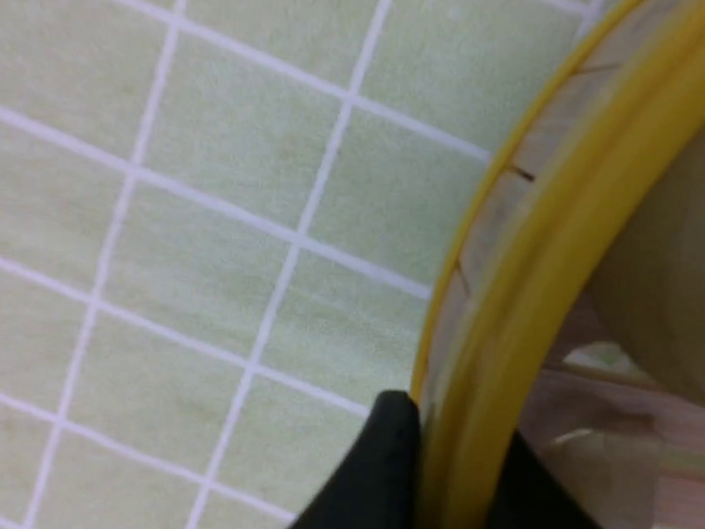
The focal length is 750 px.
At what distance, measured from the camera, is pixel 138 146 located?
0.656ft

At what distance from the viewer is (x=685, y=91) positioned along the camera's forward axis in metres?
0.06

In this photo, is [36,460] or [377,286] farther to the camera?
[36,460]

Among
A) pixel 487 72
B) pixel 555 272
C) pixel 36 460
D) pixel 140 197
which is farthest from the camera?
pixel 36 460

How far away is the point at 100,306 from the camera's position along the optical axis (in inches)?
8.33

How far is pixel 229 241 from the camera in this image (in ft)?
0.67

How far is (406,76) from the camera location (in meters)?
0.19

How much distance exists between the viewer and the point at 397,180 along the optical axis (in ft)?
0.63

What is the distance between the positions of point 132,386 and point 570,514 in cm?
16.1

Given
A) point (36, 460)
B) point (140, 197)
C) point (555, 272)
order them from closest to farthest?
point (555, 272)
point (140, 197)
point (36, 460)

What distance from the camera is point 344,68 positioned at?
188 millimetres

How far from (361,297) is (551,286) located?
0.14 metres

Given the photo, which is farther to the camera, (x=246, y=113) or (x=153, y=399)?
(x=153, y=399)

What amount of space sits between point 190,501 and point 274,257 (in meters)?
0.08

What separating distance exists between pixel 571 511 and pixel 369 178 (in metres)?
0.13

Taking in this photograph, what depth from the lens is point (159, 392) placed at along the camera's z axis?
0.22 meters

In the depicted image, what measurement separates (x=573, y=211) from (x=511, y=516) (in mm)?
35

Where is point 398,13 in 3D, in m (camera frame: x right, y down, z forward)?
(0.011, -0.061, 0.183)

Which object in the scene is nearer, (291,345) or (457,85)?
(457,85)

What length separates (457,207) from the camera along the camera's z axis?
0.19 m

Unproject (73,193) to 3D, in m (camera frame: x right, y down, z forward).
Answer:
(-0.073, -0.019, 0.206)

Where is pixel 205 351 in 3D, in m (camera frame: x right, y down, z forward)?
(-0.040, 0.024, 0.211)

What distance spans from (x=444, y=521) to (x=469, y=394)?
0.02 m
